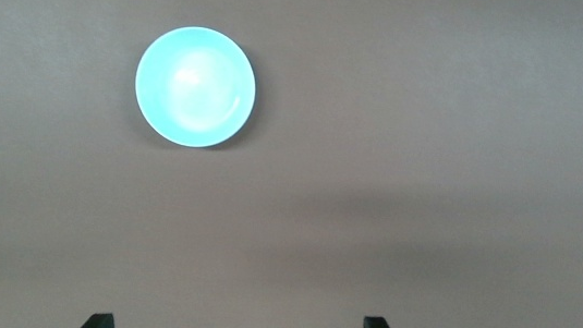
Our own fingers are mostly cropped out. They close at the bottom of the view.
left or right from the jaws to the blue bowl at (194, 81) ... left
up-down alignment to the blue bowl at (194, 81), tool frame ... up by 4.9 inches
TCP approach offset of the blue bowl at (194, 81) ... 12.5 inches
